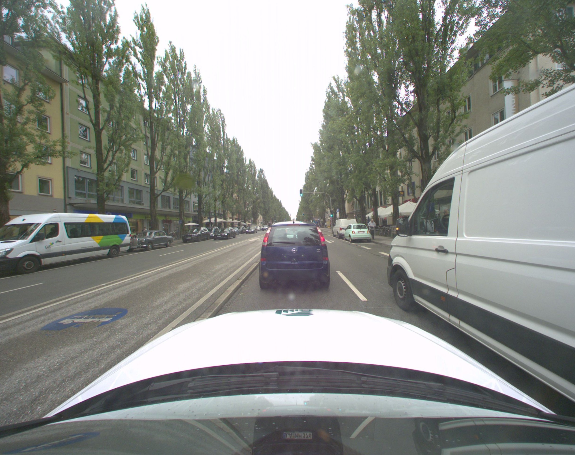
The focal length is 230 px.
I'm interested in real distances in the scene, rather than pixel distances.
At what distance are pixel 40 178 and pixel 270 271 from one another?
26.8m

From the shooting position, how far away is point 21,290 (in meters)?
6.48

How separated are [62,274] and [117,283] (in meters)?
4.99

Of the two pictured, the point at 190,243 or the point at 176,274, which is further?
the point at 190,243

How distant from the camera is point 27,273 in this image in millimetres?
9403

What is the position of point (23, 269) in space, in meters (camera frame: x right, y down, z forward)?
(-10.48, 1.62, 9.27)

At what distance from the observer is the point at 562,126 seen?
1.60 m

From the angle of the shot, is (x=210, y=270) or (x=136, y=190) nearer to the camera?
(x=210, y=270)

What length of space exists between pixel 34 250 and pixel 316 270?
12.1 metres

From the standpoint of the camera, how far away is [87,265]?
1104 cm

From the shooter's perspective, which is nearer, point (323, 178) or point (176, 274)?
point (176, 274)

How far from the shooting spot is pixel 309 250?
5058 mm

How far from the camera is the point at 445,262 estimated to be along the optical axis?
278 centimetres

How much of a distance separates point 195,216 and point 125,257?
38.0 m

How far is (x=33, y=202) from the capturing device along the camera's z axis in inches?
779

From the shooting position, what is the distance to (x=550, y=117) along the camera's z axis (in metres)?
1.68

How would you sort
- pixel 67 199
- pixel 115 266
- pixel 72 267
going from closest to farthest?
pixel 115 266 → pixel 72 267 → pixel 67 199

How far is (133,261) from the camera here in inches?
460

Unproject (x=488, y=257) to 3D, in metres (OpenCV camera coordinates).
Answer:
(1.94, 0.29, 2.16)

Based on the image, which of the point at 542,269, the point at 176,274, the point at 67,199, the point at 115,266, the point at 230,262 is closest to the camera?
the point at 542,269

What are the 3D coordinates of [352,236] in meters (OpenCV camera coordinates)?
(5.15, 0.67, 17.67)

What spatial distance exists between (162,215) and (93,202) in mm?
14857

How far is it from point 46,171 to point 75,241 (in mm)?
15752
